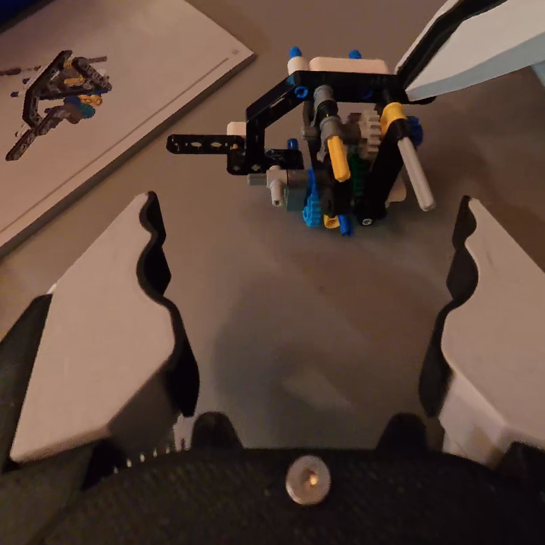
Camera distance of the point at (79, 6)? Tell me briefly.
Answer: The depth of the point at (79, 6) is 0.229m.
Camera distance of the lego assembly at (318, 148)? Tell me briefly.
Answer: The depth of the lego assembly at (318, 148) is 0.130m.
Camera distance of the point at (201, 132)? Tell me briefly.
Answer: The depth of the point at (201, 132) is 0.196m.
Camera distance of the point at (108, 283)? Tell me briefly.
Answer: The depth of the point at (108, 283) is 0.093m.
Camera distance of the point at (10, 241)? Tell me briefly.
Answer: The depth of the point at (10, 241) is 0.189m.
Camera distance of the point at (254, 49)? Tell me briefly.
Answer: The depth of the point at (254, 49) is 0.206m.
